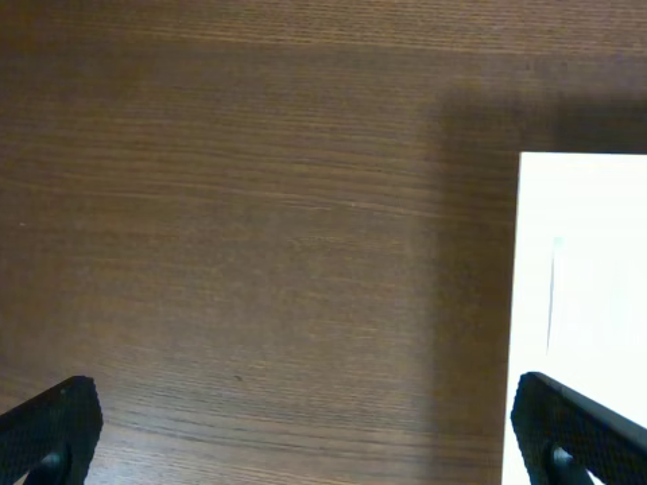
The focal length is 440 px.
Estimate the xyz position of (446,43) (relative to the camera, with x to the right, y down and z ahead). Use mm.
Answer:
(76, -123, 273)

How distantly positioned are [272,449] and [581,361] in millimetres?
203

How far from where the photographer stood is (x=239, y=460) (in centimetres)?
29.0

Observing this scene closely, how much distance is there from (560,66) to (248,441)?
0.31 m

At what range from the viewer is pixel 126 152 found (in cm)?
29.2

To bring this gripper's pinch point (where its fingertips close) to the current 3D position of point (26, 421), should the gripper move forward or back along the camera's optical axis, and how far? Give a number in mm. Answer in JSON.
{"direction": "back", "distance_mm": 24}

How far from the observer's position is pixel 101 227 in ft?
0.97

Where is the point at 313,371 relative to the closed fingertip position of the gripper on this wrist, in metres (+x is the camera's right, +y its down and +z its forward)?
(-0.003, 0.050, 0.189)

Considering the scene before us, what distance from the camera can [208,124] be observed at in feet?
0.94

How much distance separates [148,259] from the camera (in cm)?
29.2

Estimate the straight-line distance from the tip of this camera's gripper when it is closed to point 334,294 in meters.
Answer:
0.19

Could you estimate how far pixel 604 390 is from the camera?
0.882 ft

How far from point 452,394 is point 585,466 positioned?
21.4 centimetres

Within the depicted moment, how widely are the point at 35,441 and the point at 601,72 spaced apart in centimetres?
32.0

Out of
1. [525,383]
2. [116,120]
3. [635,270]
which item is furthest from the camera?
[116,120]

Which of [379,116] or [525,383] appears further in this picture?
[379,116]

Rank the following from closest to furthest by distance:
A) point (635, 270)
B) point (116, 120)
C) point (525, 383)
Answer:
point (525, 383) < point (635, 270) < point (116, 120)

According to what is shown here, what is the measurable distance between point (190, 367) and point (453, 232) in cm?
19.3

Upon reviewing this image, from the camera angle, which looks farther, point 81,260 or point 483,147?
point 81,260

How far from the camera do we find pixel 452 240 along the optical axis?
275 mm

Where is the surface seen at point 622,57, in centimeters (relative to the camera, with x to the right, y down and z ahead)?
(17.8, -11.1, 26.4)

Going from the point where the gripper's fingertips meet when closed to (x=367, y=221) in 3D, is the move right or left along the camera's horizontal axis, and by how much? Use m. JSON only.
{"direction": "right", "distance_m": 0.031}

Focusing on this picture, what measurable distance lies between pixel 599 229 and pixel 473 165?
0.08 m

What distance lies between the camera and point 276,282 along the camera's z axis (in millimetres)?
285

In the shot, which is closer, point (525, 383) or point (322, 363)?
point (525, 383)

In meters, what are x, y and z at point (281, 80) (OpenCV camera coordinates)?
(-0.028, -0.105, 0.282)

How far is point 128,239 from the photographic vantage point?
0.29 meters
